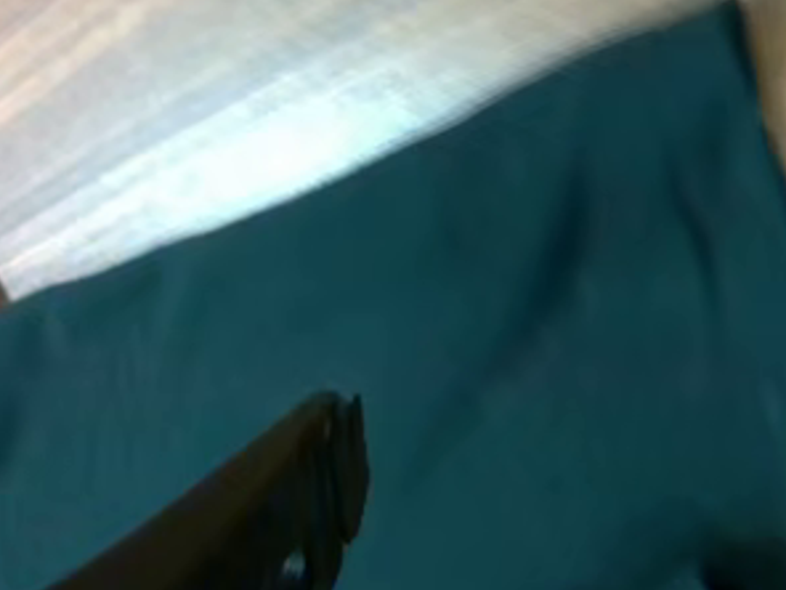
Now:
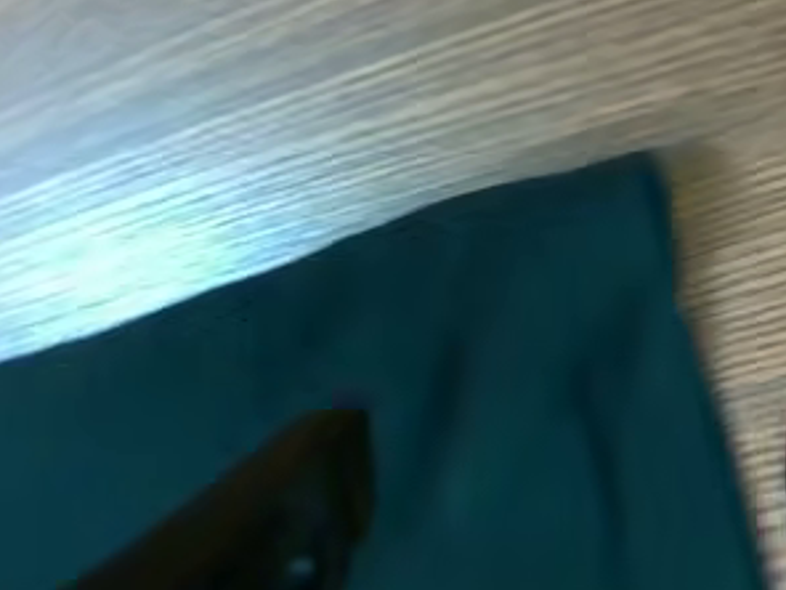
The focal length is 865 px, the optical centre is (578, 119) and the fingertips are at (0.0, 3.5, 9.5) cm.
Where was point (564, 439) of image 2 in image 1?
[671, 239]
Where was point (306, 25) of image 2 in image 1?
out of view
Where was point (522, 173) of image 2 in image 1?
[634, 29]
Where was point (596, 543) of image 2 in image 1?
[699, 317]
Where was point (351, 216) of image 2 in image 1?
[508, 77]
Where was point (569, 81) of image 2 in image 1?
out of view
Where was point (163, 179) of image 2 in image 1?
[368, 66]
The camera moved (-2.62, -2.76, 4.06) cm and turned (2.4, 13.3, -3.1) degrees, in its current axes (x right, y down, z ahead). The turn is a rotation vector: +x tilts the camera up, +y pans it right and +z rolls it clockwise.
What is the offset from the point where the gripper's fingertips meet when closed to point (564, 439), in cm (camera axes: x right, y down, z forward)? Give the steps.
In image 1: (671, 239)
Lens distortion: small
With the camera's turn undone = (671, 239) rotated by (-2.4, -13.3, 3.1) degrees = (462, 276)
Parallax in y = 276 - 439 = -163 px
Pixels from centre = 276 - 119 = 157 px
Depth = (focal length · move down - pixels from centre · move ahead) / parallax = (865 · (-2.76) - 157 · 4.06) / (-163) = (-2387.4 - 637.42) / (-163) = -3024.82 / (-163) = 18.6 cm
Right of the camera = (x - centre x) · depth / focal length = (564 - 578) · 18.6 / 865 = -0.3 cm
Down from the camera = (y - centre y) · depth / focal length = (439 - 119) · 18.6 / 865 = 6.9 cm
Offset = (right, down, depth) - fingertips = (-0.3, 6.9, 18.6) - (0.0, 3.5, 9.5) = (-0.3, 3.4, 9.1) cm
Between the fingers? no
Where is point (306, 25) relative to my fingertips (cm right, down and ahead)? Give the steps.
In image 1: out of view, so can't triangulate
Depth ≈ 21.6 cm
Right of the camera = (x - centre x) · depth / focal length = (306 - 578) · 21.6 / 865 = -6.8 cm
Down from the camera = (y - centre y) · depth / focal length = (25 - 119) · 21.6 / 865 = -2.3 cm
Offset = (right, down, depth) - fingertips = (-6.8, -2.3, 21.6) - (0.0, 3.5, 9.5) = (-6.8, -5.8, 12.1) cm
Between the fingers? no
